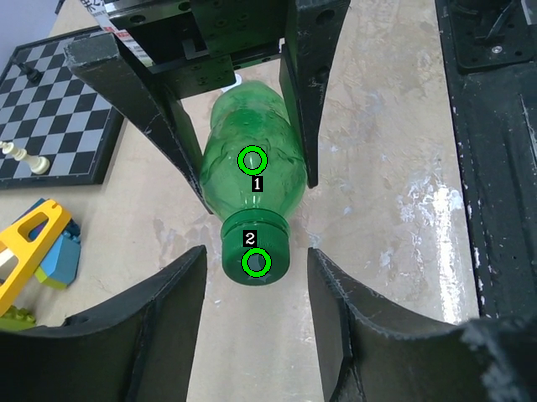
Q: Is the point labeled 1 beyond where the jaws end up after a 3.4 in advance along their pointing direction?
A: No.
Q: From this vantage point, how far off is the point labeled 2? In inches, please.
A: From the viewpoint of this photo, the point labeled 2 is 5.3 in away.
